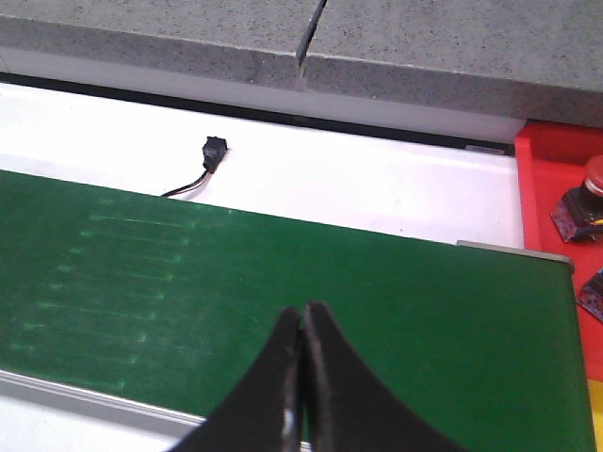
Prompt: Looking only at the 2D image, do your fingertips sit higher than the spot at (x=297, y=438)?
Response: yes

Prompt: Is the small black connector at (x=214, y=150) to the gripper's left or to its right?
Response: left

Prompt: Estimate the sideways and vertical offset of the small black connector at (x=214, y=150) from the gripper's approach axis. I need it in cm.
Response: left 9.1 cm / down 3.2 cm

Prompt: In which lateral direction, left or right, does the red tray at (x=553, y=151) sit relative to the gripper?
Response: right

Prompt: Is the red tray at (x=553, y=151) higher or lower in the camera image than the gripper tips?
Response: higher

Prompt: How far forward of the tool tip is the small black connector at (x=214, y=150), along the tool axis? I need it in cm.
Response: roughly 36.5 cm

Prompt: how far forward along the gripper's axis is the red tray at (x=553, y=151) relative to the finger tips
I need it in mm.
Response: roughly 351 mm

